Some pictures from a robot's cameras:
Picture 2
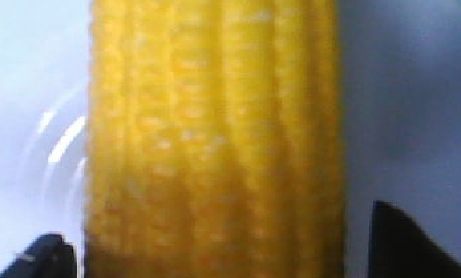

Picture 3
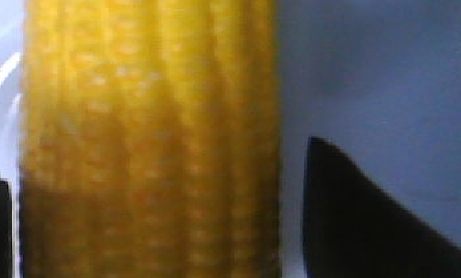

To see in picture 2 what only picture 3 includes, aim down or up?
down
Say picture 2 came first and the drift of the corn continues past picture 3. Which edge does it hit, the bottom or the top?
the top
